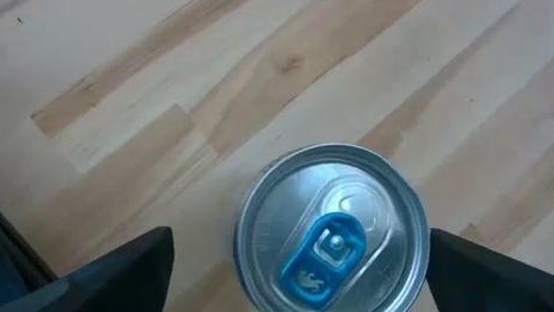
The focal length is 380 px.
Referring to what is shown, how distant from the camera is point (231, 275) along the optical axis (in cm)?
22.6

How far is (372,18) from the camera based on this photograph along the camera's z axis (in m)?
0.26

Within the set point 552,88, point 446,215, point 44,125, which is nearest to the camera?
point 44,125

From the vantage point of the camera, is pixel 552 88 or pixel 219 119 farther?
pixel 552 88

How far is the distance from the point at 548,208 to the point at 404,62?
144 millimetres

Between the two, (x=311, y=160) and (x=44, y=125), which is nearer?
(x=311, y=160)

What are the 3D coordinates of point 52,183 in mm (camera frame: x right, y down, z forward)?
(-127, 15, 211)

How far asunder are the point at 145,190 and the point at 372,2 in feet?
0.61

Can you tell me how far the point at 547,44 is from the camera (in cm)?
27.9

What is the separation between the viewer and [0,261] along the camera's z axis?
182 mm

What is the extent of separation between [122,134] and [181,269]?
8.6 cm

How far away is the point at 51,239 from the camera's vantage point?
0.21 metres

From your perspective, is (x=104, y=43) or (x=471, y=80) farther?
(x=471, y=80)

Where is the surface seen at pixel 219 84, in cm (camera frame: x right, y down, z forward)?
(-3.5, -4.3, 23.3)

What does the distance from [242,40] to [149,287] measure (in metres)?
0.18

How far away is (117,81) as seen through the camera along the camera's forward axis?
0.728 ft

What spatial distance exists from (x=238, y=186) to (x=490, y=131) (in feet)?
0.57

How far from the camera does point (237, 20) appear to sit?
0.781ft

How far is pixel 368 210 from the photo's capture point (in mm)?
100

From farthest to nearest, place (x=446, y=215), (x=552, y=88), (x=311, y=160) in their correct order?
(x=552, y=88), (x=446, y=215), (x=311, y=160)

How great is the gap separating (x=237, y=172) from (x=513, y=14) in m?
0.22

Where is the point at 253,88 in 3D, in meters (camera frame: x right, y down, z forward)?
(-0.014, -0.041, 0.237)

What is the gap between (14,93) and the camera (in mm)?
211
